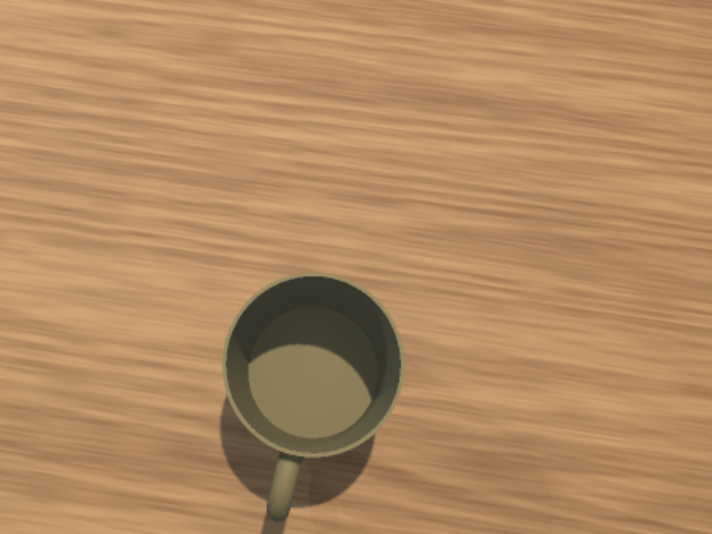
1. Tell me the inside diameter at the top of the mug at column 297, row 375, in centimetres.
approximately 7.1 centimeters
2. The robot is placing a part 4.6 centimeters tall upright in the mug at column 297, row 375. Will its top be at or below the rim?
yes
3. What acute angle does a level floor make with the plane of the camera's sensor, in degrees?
approximately 12 deg
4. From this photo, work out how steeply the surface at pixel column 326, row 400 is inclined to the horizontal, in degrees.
approximately 0 deg
